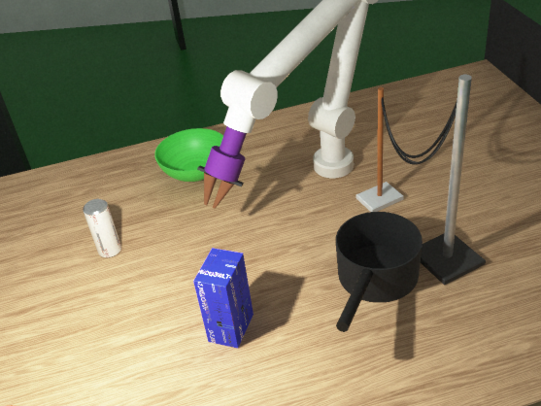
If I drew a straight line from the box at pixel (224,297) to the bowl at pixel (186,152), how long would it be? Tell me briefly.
About 0.66 m apart.

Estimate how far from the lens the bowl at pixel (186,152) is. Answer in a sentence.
It's roughly 1.78 m from the lens.

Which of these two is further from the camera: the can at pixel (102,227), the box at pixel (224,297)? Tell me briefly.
the can

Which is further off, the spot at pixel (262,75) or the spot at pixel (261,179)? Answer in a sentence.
The spot at pixel (261,179) is farther.

